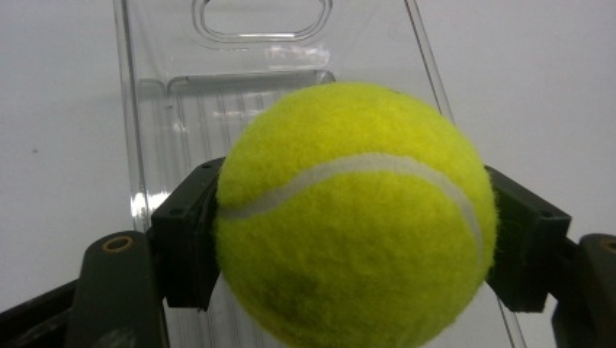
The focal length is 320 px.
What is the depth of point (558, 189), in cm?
21.2
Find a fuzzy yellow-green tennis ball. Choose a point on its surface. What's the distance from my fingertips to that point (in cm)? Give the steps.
Where the fingertips would meet: at (336, 179), depth ≈ 11.2 cm
Fuzzy yellow-green tennis ball: at (356, 218), depth ≈ 5.7 cm
Ahead = object depth - fingertip depth = 5.7 - 11.2 = -5.5 cm
Right of the fingertips ≈ -0.1 cm
Down from the fingertips ≈ 0.6 cm
Straight-line distance = √(ahead² + right² + down²) = √((-5.5)² + (-0.1)² + 0.6²) = 5.5 cm
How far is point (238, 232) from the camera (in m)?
0.07
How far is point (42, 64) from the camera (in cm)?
15.7
